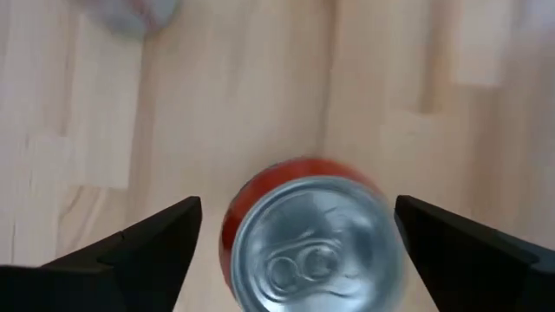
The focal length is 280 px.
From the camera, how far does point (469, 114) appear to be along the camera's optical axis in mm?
209

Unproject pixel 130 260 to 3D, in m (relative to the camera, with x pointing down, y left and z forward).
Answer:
(0.023, 0.033, 0.064)

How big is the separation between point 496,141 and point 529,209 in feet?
0.190

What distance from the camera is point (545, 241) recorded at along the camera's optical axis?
0.698 ft

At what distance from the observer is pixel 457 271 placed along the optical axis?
0.248ft

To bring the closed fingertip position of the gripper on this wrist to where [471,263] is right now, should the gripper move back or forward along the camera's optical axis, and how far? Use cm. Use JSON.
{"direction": "back", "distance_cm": 3.8}

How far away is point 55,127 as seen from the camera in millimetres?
196

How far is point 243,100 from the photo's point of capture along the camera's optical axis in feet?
0.662

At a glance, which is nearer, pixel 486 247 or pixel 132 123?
pixel 486 247

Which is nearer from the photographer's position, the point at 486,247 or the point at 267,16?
the point at 486,247

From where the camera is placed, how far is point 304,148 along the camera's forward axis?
0.669 feet

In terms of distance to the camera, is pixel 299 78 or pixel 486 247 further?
pixel 299 78

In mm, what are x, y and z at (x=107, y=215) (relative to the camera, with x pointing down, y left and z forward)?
(41, 120, 199)

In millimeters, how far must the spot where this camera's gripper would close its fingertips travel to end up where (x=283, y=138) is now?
100

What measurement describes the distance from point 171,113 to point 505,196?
25.6 centimetres

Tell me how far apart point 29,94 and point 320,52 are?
20.8 cm

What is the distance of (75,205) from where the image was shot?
19.8 centimetres

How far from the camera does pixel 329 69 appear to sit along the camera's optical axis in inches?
8.03

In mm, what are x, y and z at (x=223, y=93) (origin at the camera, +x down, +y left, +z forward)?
(-46, 37, 201)

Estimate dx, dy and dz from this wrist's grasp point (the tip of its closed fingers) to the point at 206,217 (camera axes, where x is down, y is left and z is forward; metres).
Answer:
(0.024, 0.060, 0.093)

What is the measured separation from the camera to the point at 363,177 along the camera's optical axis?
206 mm

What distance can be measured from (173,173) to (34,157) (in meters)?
0.098

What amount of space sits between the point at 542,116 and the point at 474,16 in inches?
3.62

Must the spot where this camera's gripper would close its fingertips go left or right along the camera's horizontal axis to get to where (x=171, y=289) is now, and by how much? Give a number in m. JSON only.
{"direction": "left", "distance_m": 0.042}

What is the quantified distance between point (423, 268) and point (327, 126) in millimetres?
128
